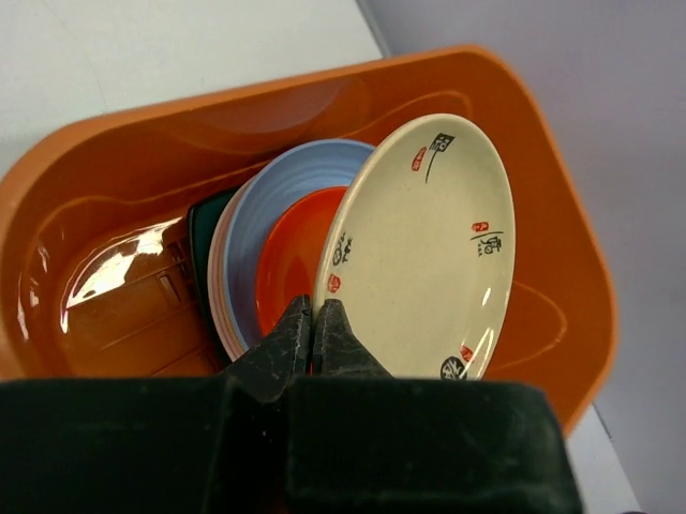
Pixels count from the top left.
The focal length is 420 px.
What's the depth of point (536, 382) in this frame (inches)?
13.5 inches

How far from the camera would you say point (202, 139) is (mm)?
220 millimeters

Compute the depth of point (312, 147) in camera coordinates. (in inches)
11.8 inches

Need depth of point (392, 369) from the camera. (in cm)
19.6 centimeters

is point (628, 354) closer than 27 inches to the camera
yes

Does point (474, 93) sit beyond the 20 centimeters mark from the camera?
yes

